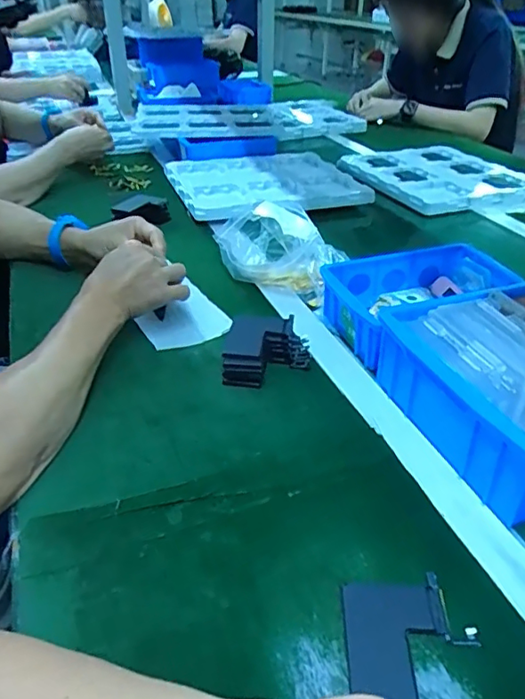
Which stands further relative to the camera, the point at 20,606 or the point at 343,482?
the point at 343,482

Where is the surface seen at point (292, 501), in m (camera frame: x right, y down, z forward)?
(0.023, 0.116, 0.422)

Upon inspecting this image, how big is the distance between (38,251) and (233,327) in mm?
331

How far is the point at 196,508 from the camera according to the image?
41.3 cm

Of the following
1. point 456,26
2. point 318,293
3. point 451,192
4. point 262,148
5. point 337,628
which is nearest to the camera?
point 337,628

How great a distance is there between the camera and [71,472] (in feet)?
1.439

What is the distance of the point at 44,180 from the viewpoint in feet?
3.189

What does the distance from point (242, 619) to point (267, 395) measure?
0.770 ft

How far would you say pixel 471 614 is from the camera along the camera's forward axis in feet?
1.136

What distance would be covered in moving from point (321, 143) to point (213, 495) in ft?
4.181

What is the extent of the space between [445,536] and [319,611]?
0.109m

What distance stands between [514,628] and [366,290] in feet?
1.345

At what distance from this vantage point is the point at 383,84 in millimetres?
2052

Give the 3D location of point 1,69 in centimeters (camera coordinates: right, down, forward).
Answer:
(-72.5, -77.7, 153.2)

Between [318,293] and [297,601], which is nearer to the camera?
[297,601]

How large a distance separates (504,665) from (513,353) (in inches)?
9.60

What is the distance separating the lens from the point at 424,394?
1.569 feet

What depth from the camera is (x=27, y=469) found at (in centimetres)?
41.5

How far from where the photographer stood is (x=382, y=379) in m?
0.538

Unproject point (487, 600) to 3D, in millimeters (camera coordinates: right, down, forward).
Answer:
(143, 160, 351)

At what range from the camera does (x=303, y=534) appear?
395 millimetres

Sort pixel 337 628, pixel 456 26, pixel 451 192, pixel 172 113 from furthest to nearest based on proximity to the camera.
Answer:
pixel 456 26 → pixel 172 113 → pixel 451 192 → pixel 337 628

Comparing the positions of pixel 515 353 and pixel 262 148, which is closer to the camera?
pixel 515 353
